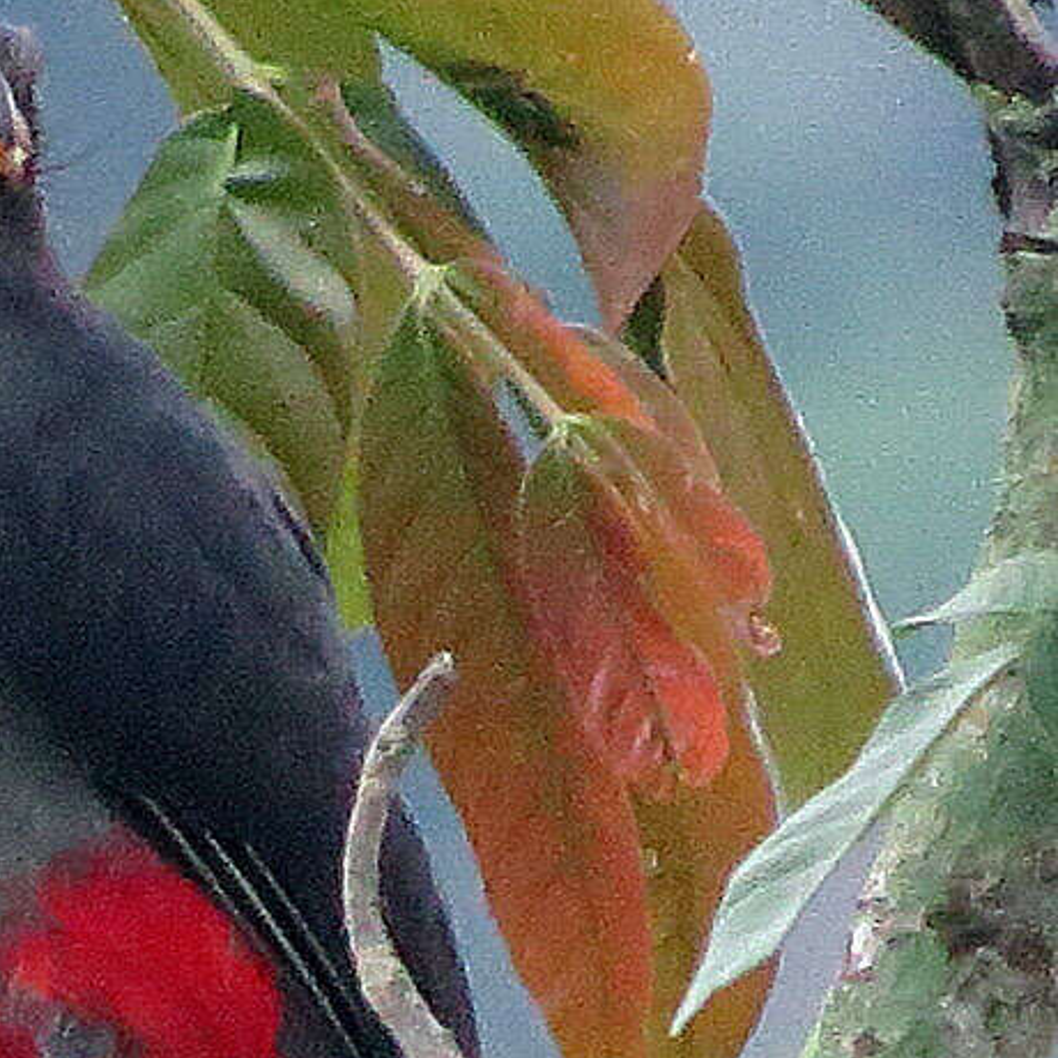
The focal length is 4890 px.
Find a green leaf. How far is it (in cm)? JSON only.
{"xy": [783, 514], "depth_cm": 82.6}
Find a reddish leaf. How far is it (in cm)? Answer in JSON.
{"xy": [504, 718], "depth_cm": 81.8}
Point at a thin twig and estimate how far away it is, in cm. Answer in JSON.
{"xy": [428, 1036], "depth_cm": 63.2}
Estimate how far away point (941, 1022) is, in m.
0.631
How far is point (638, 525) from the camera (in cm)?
78.9
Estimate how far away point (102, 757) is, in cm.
99.0
